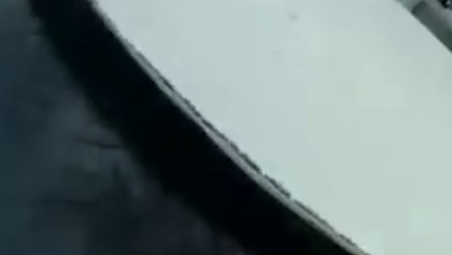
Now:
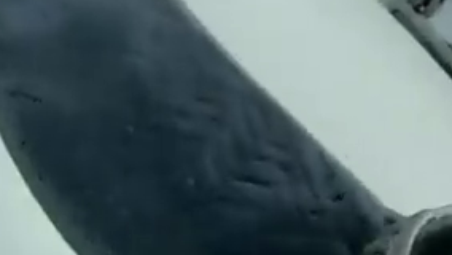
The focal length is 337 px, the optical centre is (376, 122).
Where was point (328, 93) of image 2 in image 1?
[331, 161]
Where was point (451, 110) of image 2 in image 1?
out of view
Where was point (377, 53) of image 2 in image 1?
[398, 77]
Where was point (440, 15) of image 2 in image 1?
out of view
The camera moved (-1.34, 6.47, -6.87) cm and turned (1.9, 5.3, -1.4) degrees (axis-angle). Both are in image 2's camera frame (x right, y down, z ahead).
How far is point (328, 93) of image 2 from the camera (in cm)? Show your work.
Same point in image 1: (331, 161)
Lens distortion: small
Corrected for the turn = (331, 161) rotated by (-1.9, -5.3, 1.4) degrees = (297, 172)
Parallax in y = 172 - 93 = 79 px
Pixels from centre = 172 - 122 = 50 px
Depth = (focal length × move down - pixels from centre × move ahead) / parallax = (337 × 6.47 - 50 × (-6.87)) / 79 = (2180.39 - (-343.5)) / 79 = 2523.89 / 79 = 31.9 cm
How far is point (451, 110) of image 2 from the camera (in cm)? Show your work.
Same point in image 1: out of view, so can't triangulate
Estimated depth ≈ 67.4 cm
